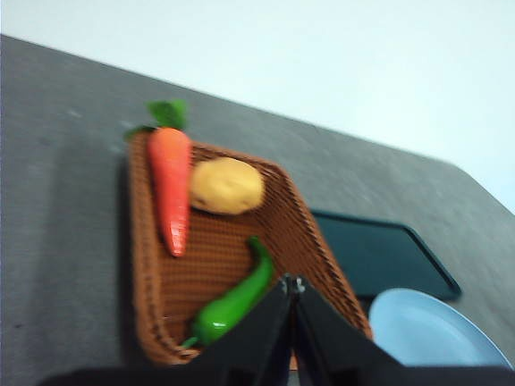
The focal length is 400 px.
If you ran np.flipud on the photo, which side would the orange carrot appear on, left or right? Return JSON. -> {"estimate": "left"}
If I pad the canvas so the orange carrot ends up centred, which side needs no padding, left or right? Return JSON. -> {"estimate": "right"}
